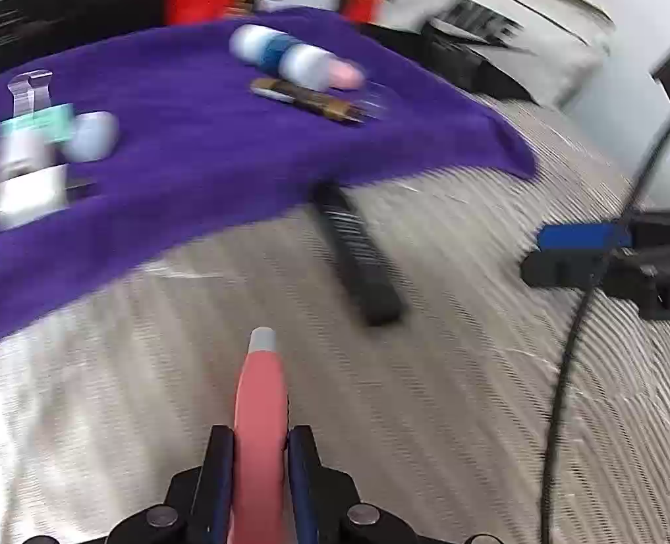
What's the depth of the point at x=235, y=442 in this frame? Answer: 10.7 cm
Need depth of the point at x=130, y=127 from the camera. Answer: 21.9 cm
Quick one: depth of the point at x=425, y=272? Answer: 19.7 cm
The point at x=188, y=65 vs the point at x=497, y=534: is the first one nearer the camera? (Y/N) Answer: N
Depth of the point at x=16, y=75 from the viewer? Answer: 20.3 cm
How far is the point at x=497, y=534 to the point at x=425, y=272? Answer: 12.4 cm
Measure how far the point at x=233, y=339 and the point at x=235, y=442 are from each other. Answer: 5.0 cm
